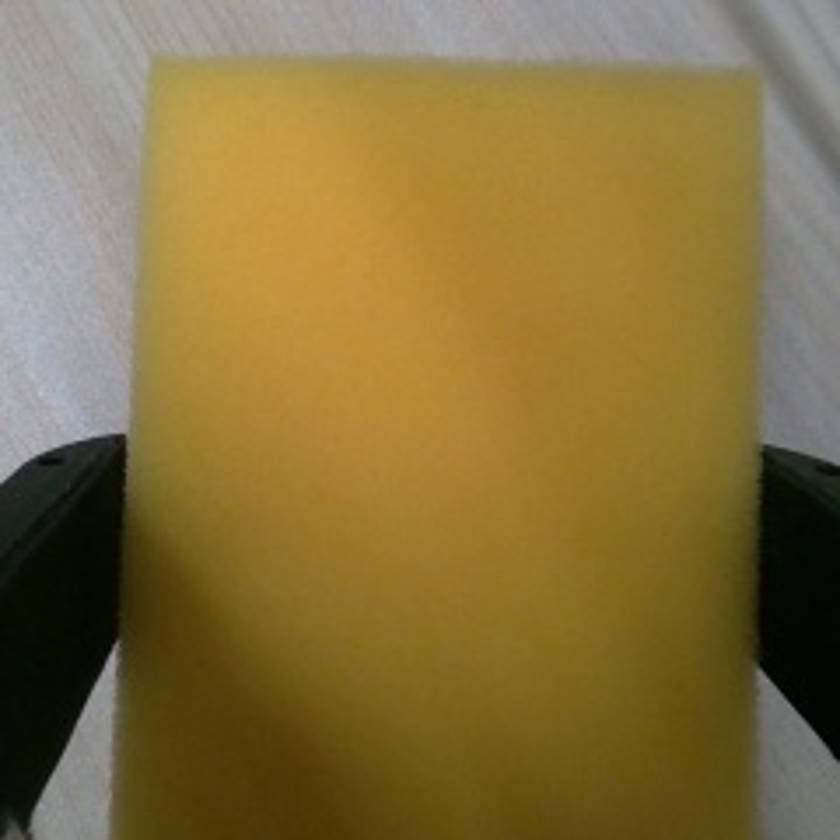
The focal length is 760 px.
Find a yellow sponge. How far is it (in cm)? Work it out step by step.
Pixel: (439, 530)
Edge pixels: (130, 447), (757, 459)
Apparent span = sqrt((757 - 130)^2 + (459 - 447)^2) = 627 px
True span: about 6.9 cm
Depth = focal length * true span / apparent span = 760 * 6.9 / 627 = 8.4 cm
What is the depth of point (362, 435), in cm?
8.1
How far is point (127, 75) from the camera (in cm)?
11.6
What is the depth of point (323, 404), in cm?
8.1
